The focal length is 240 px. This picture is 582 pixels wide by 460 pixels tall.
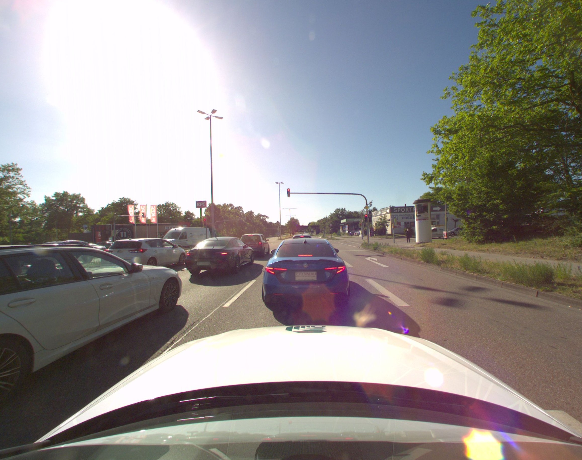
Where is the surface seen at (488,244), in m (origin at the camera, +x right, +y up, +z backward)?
(11.52, -0.82, -13.71)

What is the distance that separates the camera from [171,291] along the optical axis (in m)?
5.18

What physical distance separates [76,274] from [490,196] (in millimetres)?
17313

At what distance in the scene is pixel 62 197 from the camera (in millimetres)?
81135

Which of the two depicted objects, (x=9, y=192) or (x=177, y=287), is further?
(x=9, y=192)

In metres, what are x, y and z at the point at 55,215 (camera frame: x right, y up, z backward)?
(-68.92, 4.01, -75.59)

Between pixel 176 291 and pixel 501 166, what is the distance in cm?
1679

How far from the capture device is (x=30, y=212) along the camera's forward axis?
23.4 meters

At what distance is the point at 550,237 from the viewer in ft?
36.3

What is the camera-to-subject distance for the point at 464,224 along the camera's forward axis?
16.1 metres

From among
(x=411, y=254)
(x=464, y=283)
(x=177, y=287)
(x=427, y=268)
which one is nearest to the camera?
(x=177, y=287)

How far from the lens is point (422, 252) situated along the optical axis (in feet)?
36.1

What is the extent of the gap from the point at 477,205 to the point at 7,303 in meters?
18.5

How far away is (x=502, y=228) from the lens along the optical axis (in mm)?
13194

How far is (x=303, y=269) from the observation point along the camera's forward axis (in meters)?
4.71

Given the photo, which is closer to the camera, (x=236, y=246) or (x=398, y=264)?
(x=236, y=246)

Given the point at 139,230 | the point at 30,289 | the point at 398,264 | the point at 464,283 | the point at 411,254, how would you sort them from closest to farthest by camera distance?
the point at 30,289
the point at 464,283
the point at 398,264
the point at 411,254
the point at 139,230

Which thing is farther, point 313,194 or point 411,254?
point 313,194

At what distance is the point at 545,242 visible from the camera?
10821 mm

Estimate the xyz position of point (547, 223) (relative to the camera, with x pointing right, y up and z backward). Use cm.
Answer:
(1207, 30, -1093)

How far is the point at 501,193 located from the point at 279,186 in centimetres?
5250

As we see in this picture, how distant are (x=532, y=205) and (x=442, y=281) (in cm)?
992

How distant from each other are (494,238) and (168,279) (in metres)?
17.2
